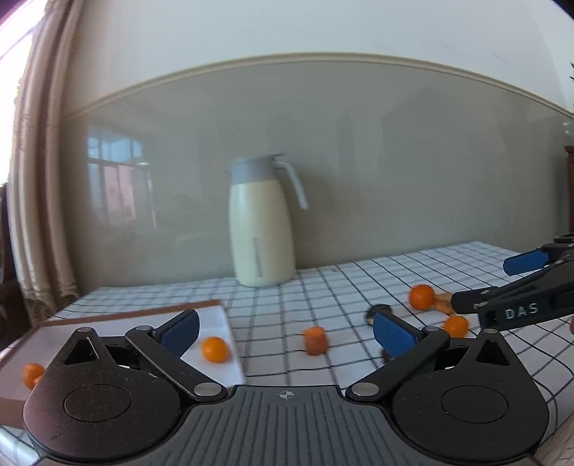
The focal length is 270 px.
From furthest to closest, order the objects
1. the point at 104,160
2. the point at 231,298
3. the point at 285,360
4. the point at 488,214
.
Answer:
the point at 488,214 > the point at 104,160 > the point at 231,298 > the point at 285,360

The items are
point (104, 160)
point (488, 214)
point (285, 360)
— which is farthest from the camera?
point (488, 214)

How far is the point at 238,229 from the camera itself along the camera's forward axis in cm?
53.6

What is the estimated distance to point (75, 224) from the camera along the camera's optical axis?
0.613 metres

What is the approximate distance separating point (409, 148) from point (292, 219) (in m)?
0.371

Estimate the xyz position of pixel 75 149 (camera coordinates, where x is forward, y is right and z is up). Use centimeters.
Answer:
(57.9, -63.6, 29.5)

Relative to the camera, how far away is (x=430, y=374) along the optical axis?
0.062 metres

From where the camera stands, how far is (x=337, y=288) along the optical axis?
1.635ft

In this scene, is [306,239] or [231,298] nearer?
[231,298]

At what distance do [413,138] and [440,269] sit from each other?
1.185 ft

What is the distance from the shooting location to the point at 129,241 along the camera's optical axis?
24.96 inches

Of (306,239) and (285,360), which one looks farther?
(306,239)

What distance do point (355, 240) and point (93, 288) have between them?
2.513 ft

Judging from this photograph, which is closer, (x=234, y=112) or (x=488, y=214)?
(x=234, y=112)

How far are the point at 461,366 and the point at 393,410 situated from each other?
0.098ft

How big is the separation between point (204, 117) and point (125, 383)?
67.2 cm

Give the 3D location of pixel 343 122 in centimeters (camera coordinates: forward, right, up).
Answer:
(61.5, 14.2, 31.6)

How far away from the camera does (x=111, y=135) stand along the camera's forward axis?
584 millimetres

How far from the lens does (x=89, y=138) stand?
57.9 cm

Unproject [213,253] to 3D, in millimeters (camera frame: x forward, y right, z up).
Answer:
(651, -182, -15)

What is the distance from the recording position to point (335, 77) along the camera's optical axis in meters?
0.594

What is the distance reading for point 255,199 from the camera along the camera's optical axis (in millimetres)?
521

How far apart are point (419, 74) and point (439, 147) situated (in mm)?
231
